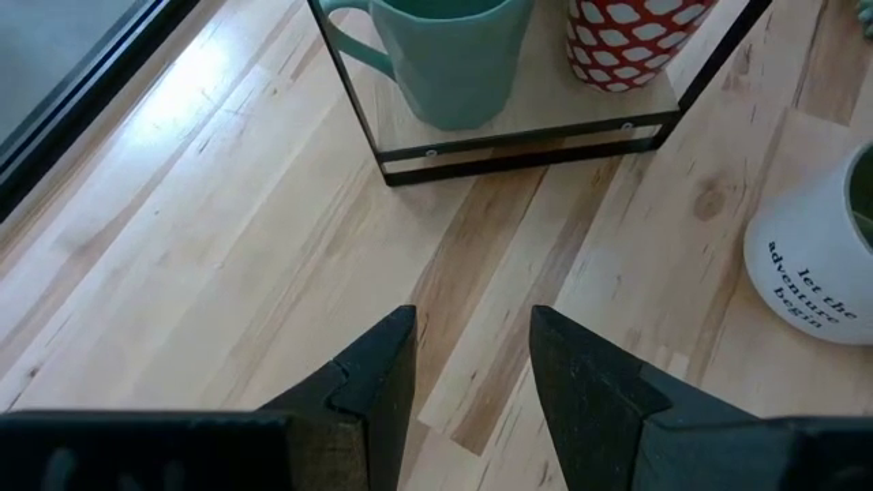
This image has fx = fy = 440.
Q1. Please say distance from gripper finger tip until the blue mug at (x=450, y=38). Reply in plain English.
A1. The fingertips are 0.156 m from the blue mug at (x=450, y=38).

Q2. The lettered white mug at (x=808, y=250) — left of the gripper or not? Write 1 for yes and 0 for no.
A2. 0

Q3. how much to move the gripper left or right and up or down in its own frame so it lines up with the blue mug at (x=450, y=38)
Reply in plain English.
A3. In the end effector's frame, pointing the fingers straight at the blue mug at (x=450, y=38) calls for a shift of 0.005 m left and 0.078 m up.

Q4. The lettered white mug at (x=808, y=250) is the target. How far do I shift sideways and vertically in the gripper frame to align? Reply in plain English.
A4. The in-plane displacement from the gripper axis to the lettered white mug at (x=808, y=250) amounts to 0.182 m right and 0.023 m down.

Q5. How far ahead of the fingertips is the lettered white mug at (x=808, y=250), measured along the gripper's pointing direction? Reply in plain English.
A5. 0.119 m.

